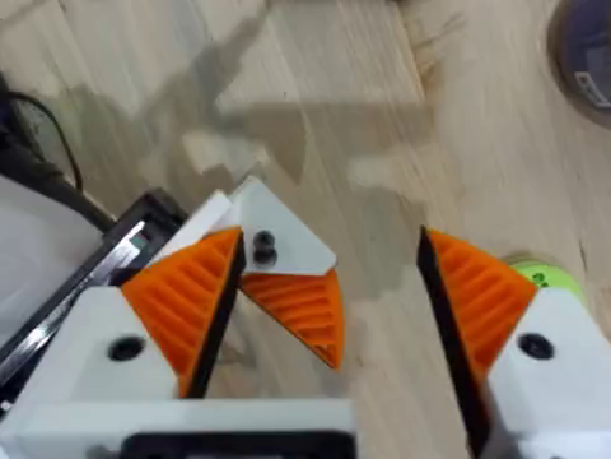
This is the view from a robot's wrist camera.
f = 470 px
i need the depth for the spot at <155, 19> 33.4 cm.
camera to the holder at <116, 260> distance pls 17.6 cm.
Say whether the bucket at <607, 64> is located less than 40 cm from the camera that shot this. Yes.
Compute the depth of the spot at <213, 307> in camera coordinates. 14.4 cm.
